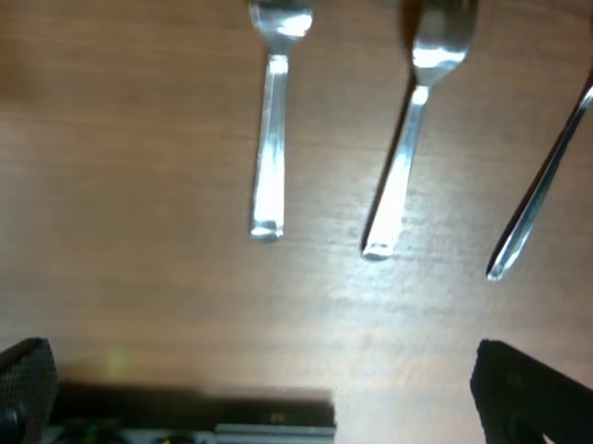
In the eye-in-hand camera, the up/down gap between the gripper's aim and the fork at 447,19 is 6.4 cm up.
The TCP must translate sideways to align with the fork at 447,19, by 8.7 cm to the right.
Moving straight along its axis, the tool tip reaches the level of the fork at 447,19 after 14.9 cm.
